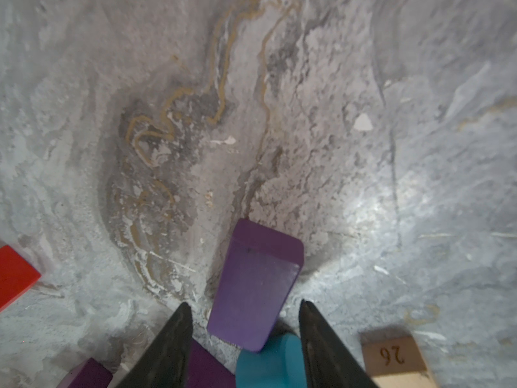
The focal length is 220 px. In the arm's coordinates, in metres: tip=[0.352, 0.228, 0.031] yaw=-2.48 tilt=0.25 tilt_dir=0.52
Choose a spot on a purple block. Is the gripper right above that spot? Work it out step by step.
Purple block: at (264, 262)
Spot straight below the gripper: (251, 308)
Gap right in the picture: about 0.005 m
Gap up in the picture: about 0.026 m
Picture right, in the arm's axes = (cos(yaw), sin(yaw)) = (cos(-2.48), sin(-2.48)) = (-0.789, -0.614)
Picture up, in the arm's axes = (-sin(yaw), cos(yaw)) = (0.614, -0.789)
Move = gap right * picture right + gap up * picture up = 0.005 * (-0.789, -0.614) + 0.026 * (0.614, -0.789) = (0.012, -0.024) m
Target = tip + move = (0.352, 0.228) + (0.012, -0.024) = (0.364, 0.204) m
Length of the move = sqrt(0.012^2 + (-0.024)^2) = 0.027 m
Lined up (within 0.02 m)? 0.027 >= 0.02, so no
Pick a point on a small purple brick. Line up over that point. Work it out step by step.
Small purple brick: at (207, 373)
Spot straight below the gripper: (251, 308)
Gap right in the picture: about -0.029 m
Gap up in the picture: about -0.070 m
Picture right, in the arm's axes = (cos(yaw), sin(yaw)) = (cos(-2.48), sin(-2.48)) = (-0.789, -0.614)
Picture up, in the arm's axes = (-sin(yaw), cos(yaw)) = (0.614, -0.789)
Move = gap right * picture right + gap up * picture up = -0.029 * (-0.789, -0.614) + (-0.070) * (0.614, -0.789) = (-0.020, 0.073) m
Target = tip + move = (0.352, 0.228) + (-0.020, 0.073) = (0.332, 0.301) m
Length of the move = sqrt((-0.020)^2 + 0.073^2) = 0.076 m
Lined up to begin with (within 0.02 m)? 0.076 >= 0.02, so no
